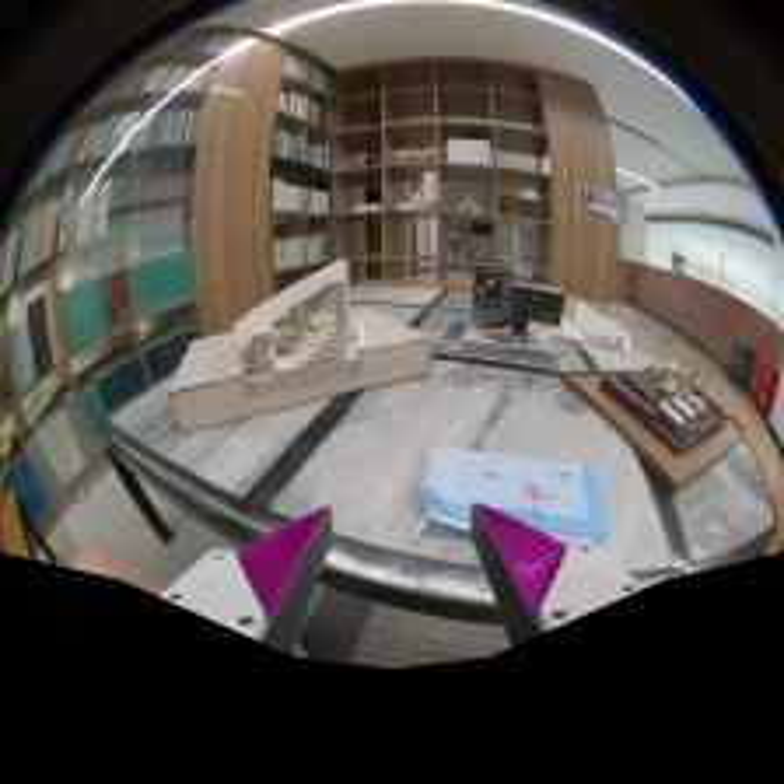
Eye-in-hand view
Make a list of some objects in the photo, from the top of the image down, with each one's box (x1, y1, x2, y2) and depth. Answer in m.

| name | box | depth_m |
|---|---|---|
| wooden bookshelf | [270, 49, 336, 290] | 2.002 |
| white architectural model | [168, 262, 430, 430] | 0.590 |
| black box model | [472, 266, 511, 322] | 0.946 |
| black box model | [511, 284, 564, 329] | 0.789 |
| folded light blue towel | [420, 448, 609, 542] | 0.333 |

